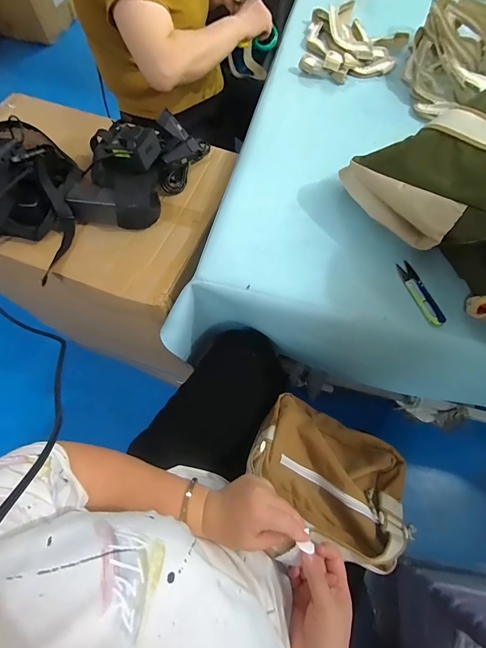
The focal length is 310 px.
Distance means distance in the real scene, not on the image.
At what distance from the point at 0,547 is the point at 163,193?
1.954ft

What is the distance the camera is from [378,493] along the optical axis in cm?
52.9

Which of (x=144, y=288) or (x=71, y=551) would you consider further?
(x=144, y=288)

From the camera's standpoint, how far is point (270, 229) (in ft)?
1.731

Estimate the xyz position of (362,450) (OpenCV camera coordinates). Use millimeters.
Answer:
(217, 229, 562)

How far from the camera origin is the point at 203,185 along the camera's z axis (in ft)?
2.106

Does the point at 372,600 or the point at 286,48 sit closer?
the point at 286,48

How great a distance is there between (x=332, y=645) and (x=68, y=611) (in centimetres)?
28.6

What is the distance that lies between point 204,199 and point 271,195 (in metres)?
0.149

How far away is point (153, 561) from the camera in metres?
0.251

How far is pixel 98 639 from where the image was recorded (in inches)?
7.80

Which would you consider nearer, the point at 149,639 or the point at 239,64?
the point at 149,639

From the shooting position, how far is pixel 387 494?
1.730 ft

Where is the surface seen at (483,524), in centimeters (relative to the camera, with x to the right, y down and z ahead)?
(84.8, 70.9, 109.7)

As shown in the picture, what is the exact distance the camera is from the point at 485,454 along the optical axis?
109.3cm

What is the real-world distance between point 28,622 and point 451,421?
1.164m

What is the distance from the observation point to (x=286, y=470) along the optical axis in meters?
0.498

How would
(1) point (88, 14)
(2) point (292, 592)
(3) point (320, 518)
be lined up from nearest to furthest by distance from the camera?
(2) point (292, 592) < (3) point (320, 518) < (1) point (88, 14)

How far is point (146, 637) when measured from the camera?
218mm

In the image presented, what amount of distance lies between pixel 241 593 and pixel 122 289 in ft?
1.471

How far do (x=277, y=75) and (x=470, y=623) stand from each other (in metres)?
1.276

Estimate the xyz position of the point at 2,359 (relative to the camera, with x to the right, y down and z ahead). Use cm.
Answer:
(-95.5, 14.2, 123.5)

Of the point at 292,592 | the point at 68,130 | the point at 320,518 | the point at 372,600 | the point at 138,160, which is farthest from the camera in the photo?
the point at 372,600
